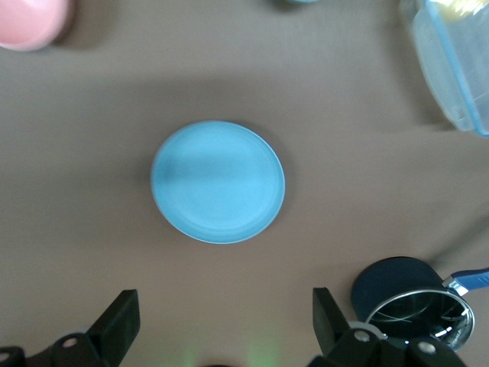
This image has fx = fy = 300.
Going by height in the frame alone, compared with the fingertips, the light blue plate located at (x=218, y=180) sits higher.
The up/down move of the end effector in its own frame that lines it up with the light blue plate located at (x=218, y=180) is 1.2 inches up.
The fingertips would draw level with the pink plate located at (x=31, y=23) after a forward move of 9.7 inches.
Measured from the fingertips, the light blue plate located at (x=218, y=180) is 12.3 inches away.
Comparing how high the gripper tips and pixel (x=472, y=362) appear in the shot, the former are higher.
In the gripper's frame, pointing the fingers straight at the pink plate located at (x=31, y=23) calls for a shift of 10.4 inches to the left and 9.5 inches up.
